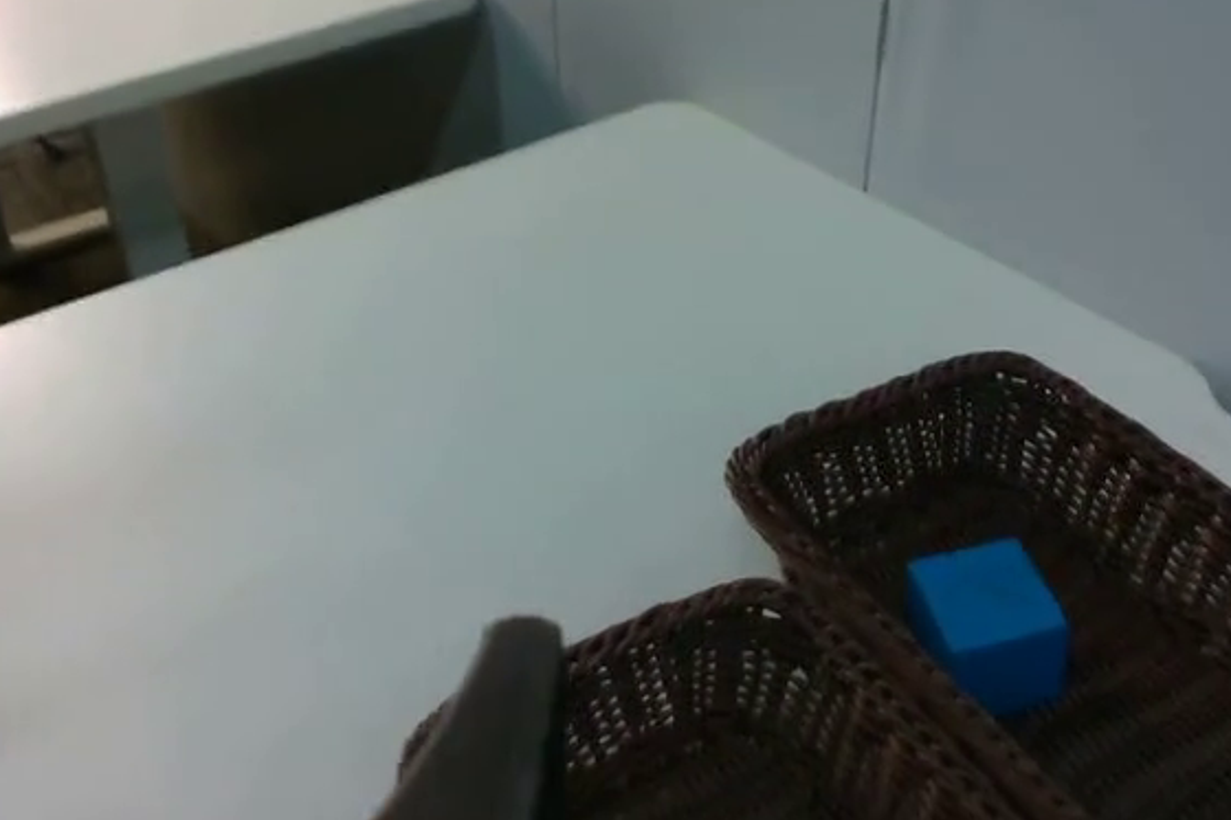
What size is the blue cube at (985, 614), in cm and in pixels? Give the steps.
Physical size ≈ 7.0 cm
Endpoints: (964, 550), (1018, 711)
Apparent size = √((1018 − 964)² + (711 − 550)²) = 170 px
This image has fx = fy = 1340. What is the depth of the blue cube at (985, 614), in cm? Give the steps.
Distance = focal length × physical size ÷ apparent size = 1340 × 7.0 ÷ 170 = 55.2 cm
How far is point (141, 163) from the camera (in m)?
1.268
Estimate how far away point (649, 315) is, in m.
0.859
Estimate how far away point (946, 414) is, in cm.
68.8
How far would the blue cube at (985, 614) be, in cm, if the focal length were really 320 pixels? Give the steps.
Distance = focal length × physical size ÷ apparent size = 320 × 7.0 ÷ 170 = 13.2 cm
